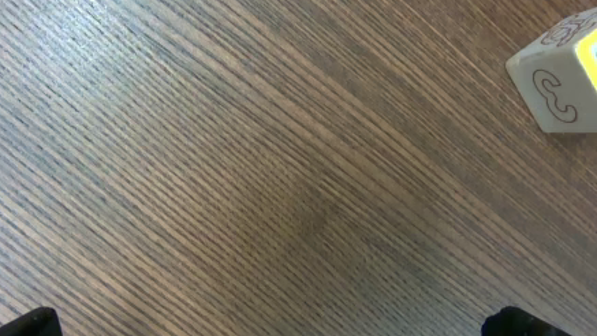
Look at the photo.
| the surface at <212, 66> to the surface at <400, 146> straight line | 69 mm |
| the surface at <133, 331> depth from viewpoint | 142 mm |
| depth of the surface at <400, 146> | 155 mm |
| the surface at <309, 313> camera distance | 152 mm |
